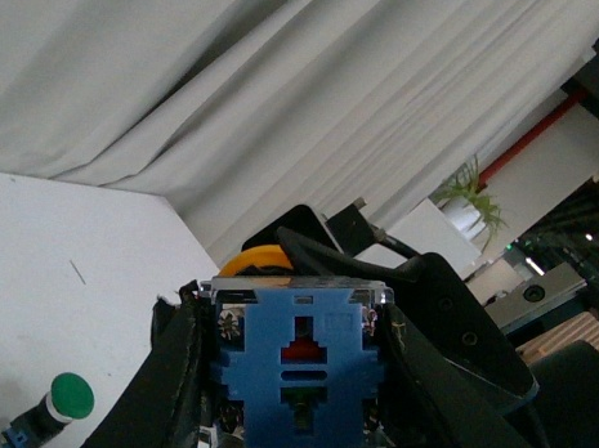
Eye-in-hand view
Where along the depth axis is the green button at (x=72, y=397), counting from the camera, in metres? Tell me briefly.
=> The distance between the lens and the green button at (x=72, y=397) is 0.381 m.
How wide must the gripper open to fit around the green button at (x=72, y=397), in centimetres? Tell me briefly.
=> Width-wise, the green button at (x=72, y=397) comes in at 3.2 cm.
